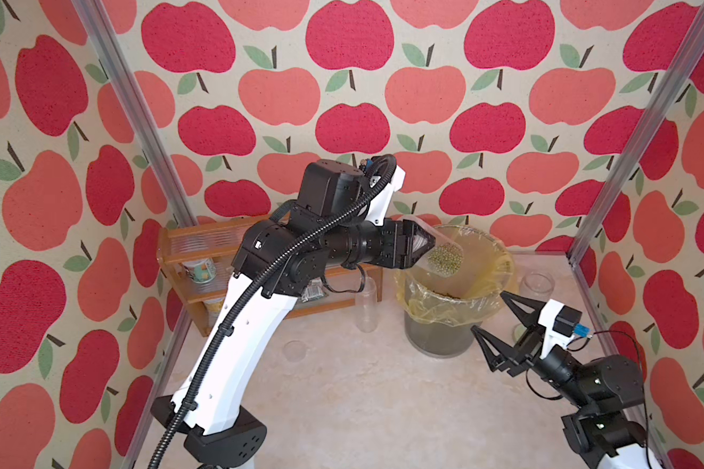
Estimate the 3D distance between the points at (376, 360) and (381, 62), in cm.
69.8
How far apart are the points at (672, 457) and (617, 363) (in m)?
0.574
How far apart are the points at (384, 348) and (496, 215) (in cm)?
53.0
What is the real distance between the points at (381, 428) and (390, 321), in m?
0.298
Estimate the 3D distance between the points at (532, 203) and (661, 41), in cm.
44.0
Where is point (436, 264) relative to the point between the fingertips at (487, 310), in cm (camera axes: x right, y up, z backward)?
-8.0, 7.7, -2.2
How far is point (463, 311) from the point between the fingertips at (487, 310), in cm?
14.0
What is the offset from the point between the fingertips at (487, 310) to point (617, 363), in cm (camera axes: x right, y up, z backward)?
13.7, -6.5, 12.1
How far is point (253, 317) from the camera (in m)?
0.413
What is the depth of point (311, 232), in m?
0.393
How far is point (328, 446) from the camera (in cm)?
85.8
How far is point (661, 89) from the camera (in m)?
0.866
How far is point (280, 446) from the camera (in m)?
0.858
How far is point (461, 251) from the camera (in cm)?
65.5
